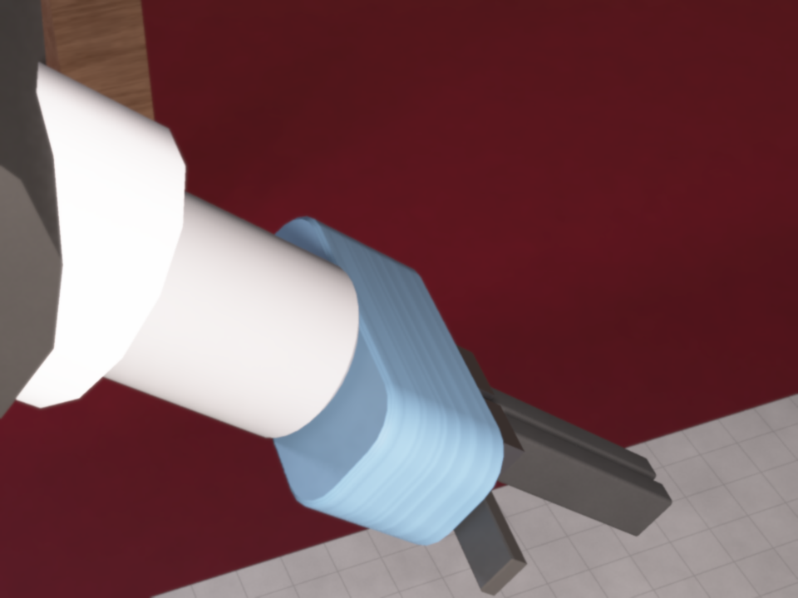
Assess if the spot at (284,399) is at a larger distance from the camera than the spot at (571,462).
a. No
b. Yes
a.
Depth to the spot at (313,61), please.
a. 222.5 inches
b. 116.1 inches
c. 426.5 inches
b.
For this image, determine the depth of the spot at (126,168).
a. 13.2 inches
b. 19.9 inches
a.
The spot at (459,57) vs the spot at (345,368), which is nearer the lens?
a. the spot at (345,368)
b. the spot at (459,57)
a.
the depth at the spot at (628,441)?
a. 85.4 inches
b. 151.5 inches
a.
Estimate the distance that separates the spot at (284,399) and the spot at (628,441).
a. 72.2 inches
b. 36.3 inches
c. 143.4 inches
a.
